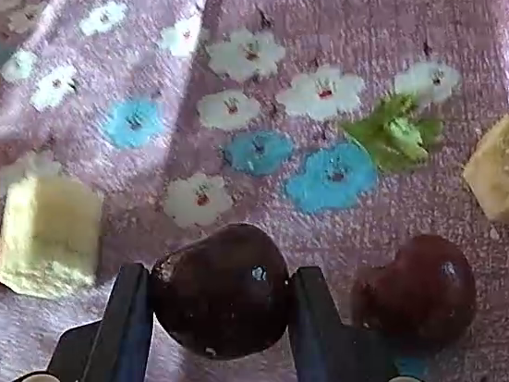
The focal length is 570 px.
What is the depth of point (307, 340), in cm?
9.3
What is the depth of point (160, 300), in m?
0.110
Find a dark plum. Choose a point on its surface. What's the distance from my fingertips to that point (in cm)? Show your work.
Where the fingertips would meet: at (218, 291), depth: about 12.9 cm
Dark plum: at (221, 303), depth: about 10.5 cm
Ahead = object depth - fingertip depth = 10.5 - 12.9 = -2.4 cm
Right of the fingertips: about 0.0 cm
Down from the fingertips: about -0.4 cm
Distance = sqrt(ahead^2 + right^2 + down^2) = sqrt((-2.4)^2 + 0.0^2 + (-0.4)^2) = 2.4 cm
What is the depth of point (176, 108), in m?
0.189
